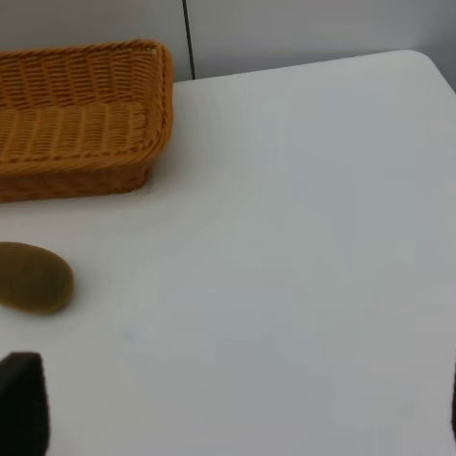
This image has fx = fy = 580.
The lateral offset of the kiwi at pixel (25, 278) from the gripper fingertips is 15.5 cm left.
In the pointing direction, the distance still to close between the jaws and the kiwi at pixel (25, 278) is 28.6 cm.
